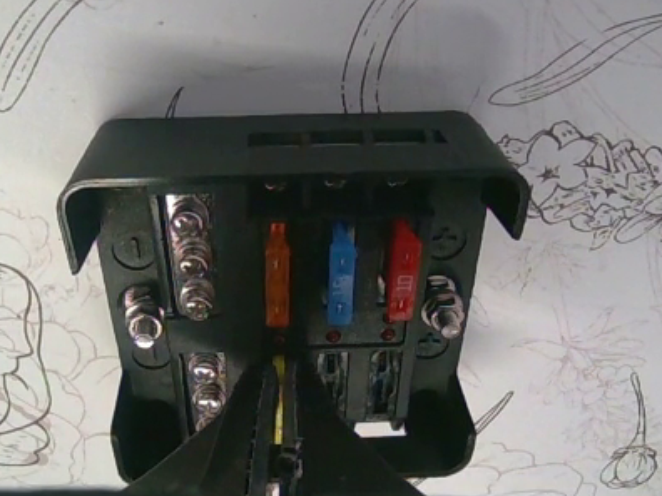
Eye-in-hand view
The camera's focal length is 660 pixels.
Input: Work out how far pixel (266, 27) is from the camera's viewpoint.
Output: 13.8 cm
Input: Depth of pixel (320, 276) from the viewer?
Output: 14.0 cm
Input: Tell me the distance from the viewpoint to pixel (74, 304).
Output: 16.8 cm
